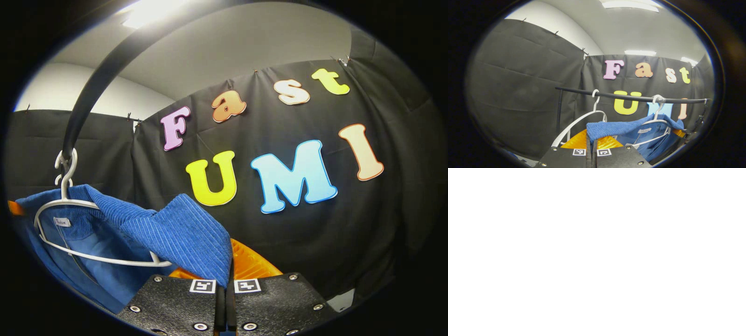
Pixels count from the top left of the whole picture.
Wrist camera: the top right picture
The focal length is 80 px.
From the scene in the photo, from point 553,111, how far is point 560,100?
0.56m

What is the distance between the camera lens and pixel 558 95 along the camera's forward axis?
900 millimetres

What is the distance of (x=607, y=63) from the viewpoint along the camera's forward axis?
1.20m

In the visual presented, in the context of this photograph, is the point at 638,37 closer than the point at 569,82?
No

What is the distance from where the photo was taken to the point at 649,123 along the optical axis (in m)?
0.18

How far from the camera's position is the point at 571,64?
1.14 metres

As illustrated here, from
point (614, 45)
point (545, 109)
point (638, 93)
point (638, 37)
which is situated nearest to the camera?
point (545, 109)

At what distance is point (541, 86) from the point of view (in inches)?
28.64

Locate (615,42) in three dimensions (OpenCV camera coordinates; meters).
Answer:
(0.634, -1.572, 2.360)

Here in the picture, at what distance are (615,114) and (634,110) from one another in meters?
0.24

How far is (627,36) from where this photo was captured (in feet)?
6.27

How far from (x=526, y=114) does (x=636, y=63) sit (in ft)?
5.04

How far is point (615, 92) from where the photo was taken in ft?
3.39

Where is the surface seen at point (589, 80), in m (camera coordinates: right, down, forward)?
(-0.108, -0.053, 1.175)

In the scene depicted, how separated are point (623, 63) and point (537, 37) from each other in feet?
4.13

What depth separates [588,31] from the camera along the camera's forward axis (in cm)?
201.3

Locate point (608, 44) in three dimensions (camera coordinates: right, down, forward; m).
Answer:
(0.431, -1.563, 2.552)

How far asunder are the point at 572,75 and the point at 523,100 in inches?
29.85

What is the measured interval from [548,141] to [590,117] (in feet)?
2.25

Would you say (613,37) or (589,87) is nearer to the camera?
(589,87)

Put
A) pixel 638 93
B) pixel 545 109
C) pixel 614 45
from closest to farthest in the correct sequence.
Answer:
1. pixel 545 109
2. pixel 638 93
3. pixel 614 45

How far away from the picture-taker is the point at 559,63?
969 millimetres

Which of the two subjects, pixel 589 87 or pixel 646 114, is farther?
pixel 589 87
